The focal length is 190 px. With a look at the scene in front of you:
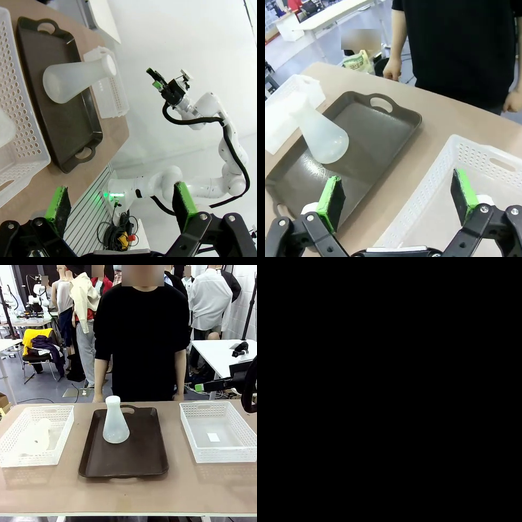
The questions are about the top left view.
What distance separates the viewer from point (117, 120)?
95.1 cm

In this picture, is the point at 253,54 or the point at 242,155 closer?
the point at 242,155

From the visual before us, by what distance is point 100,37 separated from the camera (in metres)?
0.998

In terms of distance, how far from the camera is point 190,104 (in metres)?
0.797

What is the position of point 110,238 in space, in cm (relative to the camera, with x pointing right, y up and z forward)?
(-8.6, -57.6, 90.0)

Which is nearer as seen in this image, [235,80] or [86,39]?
[86,39]

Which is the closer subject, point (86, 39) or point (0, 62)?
point (0, 62)

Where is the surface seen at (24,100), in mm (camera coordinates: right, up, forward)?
(-168, 47, 283)

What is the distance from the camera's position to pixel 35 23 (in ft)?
1.331

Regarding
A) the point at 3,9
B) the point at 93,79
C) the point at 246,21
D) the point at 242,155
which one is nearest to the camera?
the point at 3,9

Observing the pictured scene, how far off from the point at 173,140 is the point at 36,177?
154.7 cm

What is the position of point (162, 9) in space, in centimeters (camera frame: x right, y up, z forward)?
(31.2, 104.8, 147.3)

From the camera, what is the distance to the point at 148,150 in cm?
187.2

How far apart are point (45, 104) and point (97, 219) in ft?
2.175

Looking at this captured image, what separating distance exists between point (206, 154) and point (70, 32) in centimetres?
155.7

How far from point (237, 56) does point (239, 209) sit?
150.3 centimetres

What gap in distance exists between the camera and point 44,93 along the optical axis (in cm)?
43.5

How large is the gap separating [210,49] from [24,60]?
1.532 meters

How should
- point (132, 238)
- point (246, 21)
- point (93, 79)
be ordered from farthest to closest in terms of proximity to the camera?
point (246, 21) → point (132, 238) → point (93, 79)

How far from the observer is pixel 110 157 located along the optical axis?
0.766 meters

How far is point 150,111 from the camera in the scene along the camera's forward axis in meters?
1.761

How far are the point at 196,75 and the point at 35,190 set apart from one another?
5.106ft

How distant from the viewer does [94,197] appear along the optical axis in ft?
2.907
